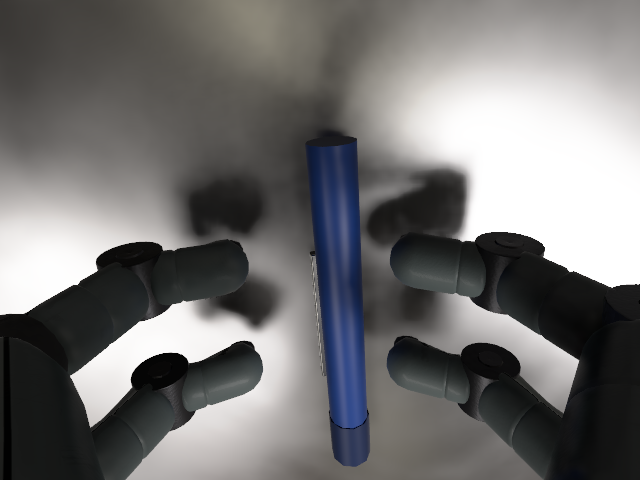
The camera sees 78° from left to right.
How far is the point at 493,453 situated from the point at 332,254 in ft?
0.409

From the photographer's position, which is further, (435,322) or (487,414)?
(435,322)

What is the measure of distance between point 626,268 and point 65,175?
0.585 feet

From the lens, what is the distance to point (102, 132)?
0.362 feet

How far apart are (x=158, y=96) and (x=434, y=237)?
0.274 ft

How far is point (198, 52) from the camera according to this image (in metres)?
0.102

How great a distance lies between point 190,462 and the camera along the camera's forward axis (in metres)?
0.169

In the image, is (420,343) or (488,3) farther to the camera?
(420,343)

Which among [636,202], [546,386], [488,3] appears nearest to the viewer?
[488,3]

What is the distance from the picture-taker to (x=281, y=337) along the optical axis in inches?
5.54

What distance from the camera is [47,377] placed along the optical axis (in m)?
0.062

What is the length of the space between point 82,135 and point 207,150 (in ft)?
0.115

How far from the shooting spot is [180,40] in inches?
3.96

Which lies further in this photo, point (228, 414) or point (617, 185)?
point (228, 414)

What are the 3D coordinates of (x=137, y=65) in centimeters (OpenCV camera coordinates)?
(-4.8, -4.6, 10.3)

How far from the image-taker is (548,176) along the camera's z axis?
4.55 inches

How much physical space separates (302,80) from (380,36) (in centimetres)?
2.3

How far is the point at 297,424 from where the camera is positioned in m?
0.159

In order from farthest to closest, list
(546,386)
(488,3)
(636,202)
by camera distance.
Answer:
(546,386)
(636,202)
(488,3)

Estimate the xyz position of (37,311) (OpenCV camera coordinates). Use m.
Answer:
(-0.056, 0.014, 0.078)

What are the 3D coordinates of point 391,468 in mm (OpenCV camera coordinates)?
(31, 99, 171)

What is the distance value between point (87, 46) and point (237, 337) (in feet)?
0.323

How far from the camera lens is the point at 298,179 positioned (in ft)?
0.381
